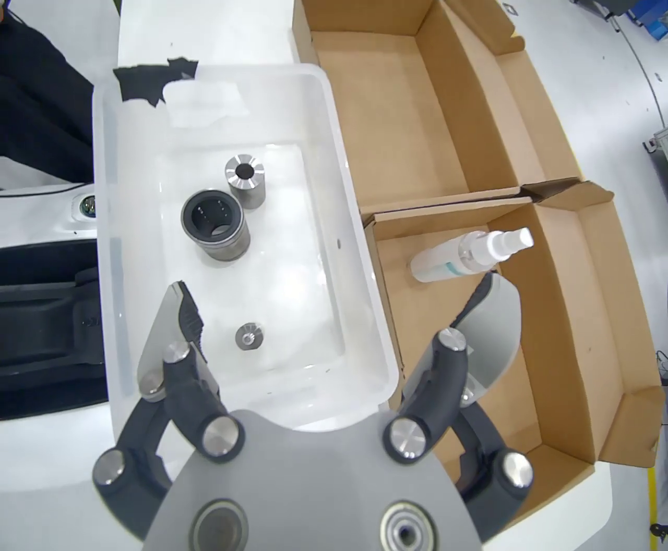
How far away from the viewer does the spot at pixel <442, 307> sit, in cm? That's 30.9 centimeters.
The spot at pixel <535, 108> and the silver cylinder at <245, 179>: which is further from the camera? The spot at pixel <535, 108> is the more distant one.
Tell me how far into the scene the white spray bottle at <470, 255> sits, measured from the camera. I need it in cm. 21.5 centimeters from the camera.
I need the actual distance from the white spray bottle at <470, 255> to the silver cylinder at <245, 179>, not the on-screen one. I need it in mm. Straight line: 222 millimeters.
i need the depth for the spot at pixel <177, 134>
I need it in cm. The camera is 26.3 centimeters from the spot at pixel <177, 134>.
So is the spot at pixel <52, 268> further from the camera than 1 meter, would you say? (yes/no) no
